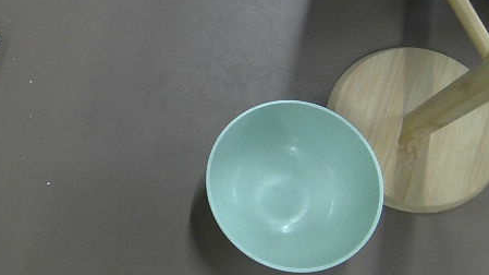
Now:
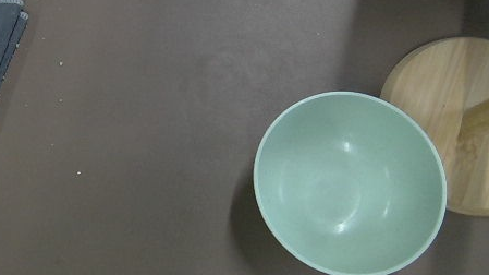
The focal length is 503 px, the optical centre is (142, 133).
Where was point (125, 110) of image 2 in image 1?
[91, 124]
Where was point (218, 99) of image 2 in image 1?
[177, 111]
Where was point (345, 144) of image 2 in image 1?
[293, 149]
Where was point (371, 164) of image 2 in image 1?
[319, 167]
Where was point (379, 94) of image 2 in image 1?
[326, 102]
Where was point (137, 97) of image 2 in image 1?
[102, 111]
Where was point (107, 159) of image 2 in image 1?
[74, 170]
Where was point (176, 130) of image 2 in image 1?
[139, 141]
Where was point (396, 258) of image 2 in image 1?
[339, 252]
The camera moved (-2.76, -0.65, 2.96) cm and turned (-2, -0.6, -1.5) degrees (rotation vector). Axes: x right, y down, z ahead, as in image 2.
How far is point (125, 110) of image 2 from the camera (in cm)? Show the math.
In image 1: (91, 124)
Lens distortion: small
Corrected for the turn = (91, 124) rotated by (2, 0.6, 1.5) degrees = (97, 105)
Shift in x = 97 - 125 = -28 px
Pixels from centre = 97 - 142 = -45 px
Depth = (focal length * move right - pixels from centre * move ahead) / shift = (503 * (-2.76) - (-45) * 2.96) / (-28) = (-1388.28 - (-133.2)) / (-28) = -1255.08 / (-28) = 44.8 cm
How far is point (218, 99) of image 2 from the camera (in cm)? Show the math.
In image 1: (177, 111)
Lens distortion: small
Corrected for the turn = (177, 111) rotated by (2, 0.6, 1.5) degrees = (183, 94)
Shift in x = 183 - 218 = -35 px
Pixels from centre = 183 - 142 = 41 px
Depth = (focal length * move right - pixels from centre * move ahead) / shift = (503 * (-2.76) - 41 * 2.96) / (-35) = (-1388.28 - 121.36) / (-35) = -1509.64 / (-35) = 43.1 cm
